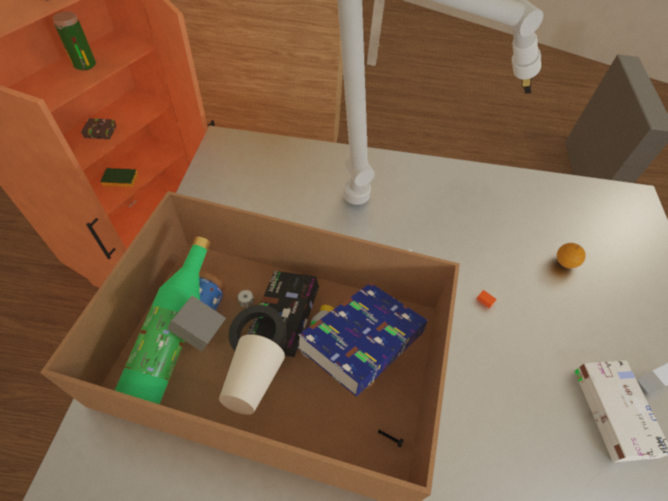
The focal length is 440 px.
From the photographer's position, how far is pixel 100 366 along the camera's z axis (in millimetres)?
806

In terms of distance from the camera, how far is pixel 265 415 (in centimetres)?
80.8

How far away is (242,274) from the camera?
0.987 m

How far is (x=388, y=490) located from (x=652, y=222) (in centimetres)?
100.0

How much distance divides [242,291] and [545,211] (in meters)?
0.804

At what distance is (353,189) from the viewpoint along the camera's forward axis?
1111mm

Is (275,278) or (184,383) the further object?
(275,278)

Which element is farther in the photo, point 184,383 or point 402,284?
point 402,284

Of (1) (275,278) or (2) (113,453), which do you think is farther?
(1) (275,278)

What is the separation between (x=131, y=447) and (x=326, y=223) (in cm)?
62.2

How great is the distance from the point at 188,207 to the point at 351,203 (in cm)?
41.1

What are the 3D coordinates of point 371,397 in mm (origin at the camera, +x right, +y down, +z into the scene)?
(72, 281, 837)

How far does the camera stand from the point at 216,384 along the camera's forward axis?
83.7cm

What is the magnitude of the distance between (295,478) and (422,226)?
0.637 m

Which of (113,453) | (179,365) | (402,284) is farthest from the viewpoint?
(402,284)

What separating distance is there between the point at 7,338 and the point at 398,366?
56.01 inches

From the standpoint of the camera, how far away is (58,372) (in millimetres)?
698

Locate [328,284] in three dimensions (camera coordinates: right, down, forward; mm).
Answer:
(-12, 76, 983)

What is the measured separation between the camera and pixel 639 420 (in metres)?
0.799

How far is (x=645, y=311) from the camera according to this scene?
3.236ft

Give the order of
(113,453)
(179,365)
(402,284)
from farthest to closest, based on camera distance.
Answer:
(402,284)
(179,365)
(113,453)

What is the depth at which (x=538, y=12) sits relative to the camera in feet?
2.856

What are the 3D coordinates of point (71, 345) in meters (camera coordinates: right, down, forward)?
(-0.425, 0.153, 0.711)
